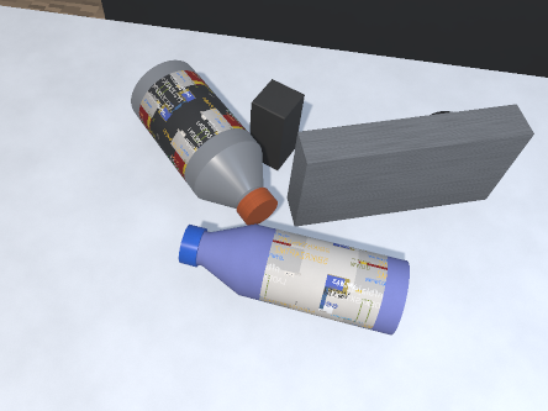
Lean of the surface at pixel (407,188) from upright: 0 deg
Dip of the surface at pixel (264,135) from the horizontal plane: 90 deg
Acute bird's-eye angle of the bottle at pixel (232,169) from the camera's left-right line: 54 deg
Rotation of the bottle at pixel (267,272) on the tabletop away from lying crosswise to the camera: 13 deg
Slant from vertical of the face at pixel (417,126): 90 deg
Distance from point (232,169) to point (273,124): 5.4 centimeters
